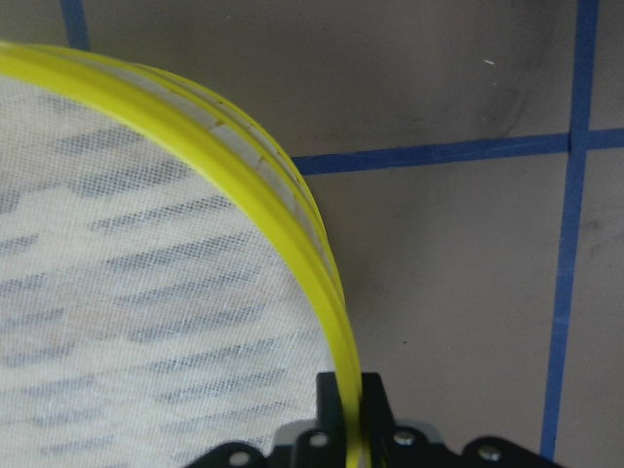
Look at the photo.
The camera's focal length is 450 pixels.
Would you say the spot at pixel [64, 407] lies more than 400mm from where the camera is?
[A] No
[B] Yes
[A]
How far away does the spot at pixel [384, 180] sit from the point where this was shot?
[A] 113mm
[B] 234mm
[C] 1010mm
[D] 487mm
[B]
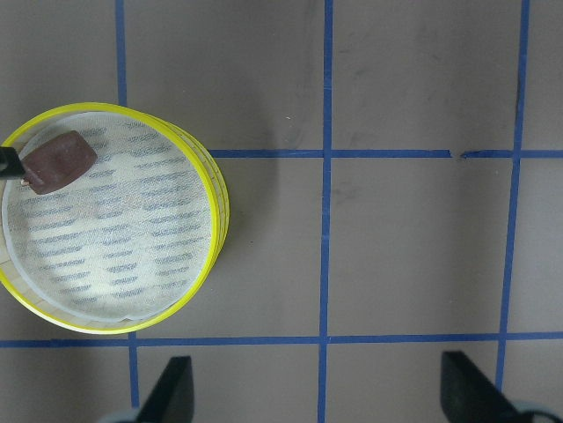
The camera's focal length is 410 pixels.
Would you say the spot at pixel [383, 92] lies more than 600mm from where the camera is?
[A] No
[B] Yes
[A]
How far away does the spot at pixel [175, 296] sit from the point where this was shot?
[A] 417mm
[B] 793mm
[A]
